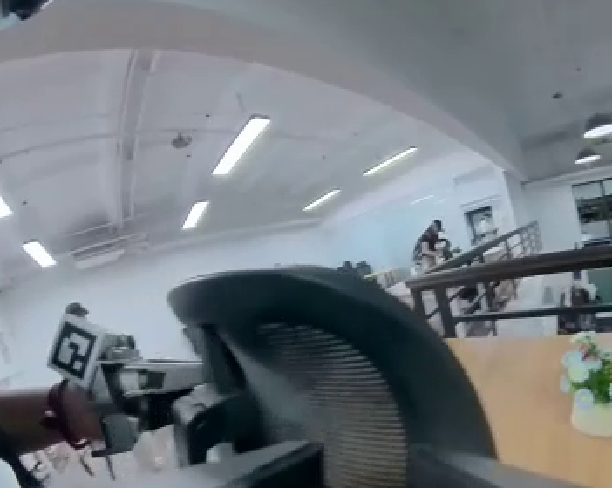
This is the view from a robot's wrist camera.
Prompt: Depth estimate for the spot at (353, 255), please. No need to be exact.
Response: 619 centimeters

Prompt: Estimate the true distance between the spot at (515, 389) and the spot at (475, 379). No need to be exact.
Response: 14 centimeters

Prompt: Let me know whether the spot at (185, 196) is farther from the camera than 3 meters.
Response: yes

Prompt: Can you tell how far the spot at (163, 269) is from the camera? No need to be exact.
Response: 555 centimeters

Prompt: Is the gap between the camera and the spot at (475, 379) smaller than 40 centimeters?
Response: no

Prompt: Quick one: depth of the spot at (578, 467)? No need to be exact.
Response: 18 centimeters

